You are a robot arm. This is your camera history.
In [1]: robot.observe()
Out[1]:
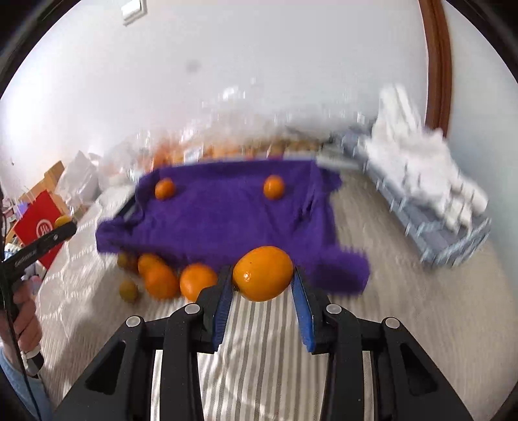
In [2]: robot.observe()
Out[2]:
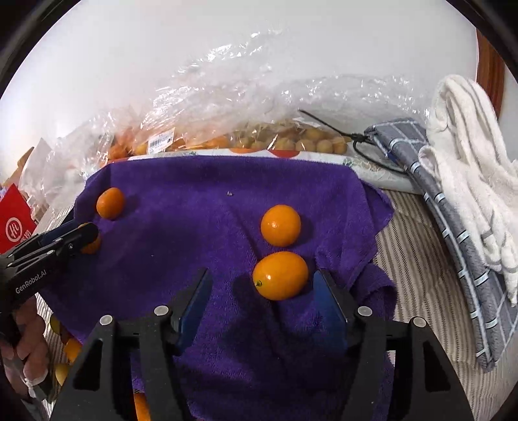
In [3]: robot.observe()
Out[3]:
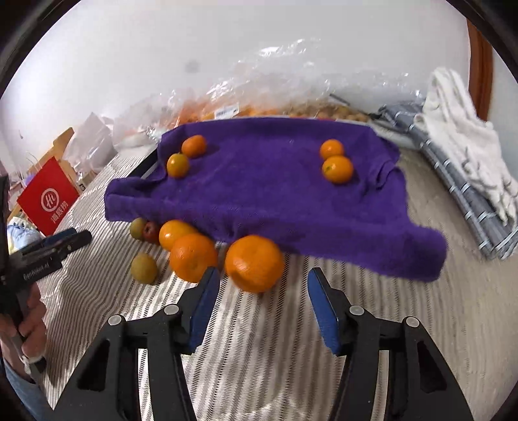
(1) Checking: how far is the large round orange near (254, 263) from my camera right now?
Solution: about 11.7 centimeters
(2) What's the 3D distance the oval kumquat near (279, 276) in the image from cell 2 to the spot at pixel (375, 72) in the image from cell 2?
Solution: about 28.3 centimeters
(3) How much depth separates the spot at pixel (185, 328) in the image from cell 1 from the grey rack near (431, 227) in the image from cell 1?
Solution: about 11.9 centimeters
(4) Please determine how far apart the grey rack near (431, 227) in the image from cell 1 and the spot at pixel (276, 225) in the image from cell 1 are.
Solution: about 20.6 centimeters
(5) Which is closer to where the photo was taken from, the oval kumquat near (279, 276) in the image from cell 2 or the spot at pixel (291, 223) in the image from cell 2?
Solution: the oval kumquat near (279, 276) in the image from cell 2
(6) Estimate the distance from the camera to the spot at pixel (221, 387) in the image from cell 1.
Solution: about 12.4 centimeters
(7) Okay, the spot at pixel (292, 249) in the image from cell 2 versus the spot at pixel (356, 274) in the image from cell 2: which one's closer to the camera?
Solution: the spot at pixel (356, 274) in the image from cell 2
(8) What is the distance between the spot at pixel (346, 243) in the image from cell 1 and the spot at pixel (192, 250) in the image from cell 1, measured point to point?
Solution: about 17.6 centimeters
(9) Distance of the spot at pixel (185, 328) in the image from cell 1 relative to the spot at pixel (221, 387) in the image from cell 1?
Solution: about 11.8 centimeters
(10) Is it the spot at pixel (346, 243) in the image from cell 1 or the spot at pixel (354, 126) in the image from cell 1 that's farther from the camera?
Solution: the spot at pixel (354, 126) in the image from cell 1
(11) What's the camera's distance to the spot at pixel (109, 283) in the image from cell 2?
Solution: about 13.6 centimeters
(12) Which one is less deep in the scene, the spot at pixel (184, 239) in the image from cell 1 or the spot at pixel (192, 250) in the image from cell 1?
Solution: the spot at pixel (192, 250) in the image from cell 1
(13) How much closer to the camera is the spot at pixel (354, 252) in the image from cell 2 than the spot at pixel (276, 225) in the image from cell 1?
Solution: 13.4 centimeters
